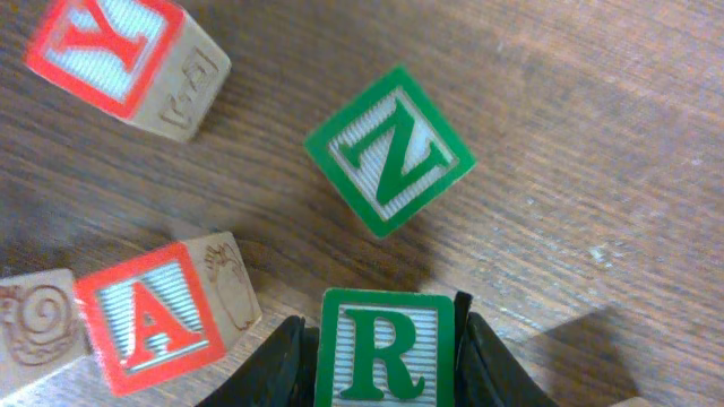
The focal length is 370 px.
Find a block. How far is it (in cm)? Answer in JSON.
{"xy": [388, 329], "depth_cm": 8.0}
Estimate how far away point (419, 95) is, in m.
0.086
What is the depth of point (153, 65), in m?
0.088
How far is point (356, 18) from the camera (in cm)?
11.8
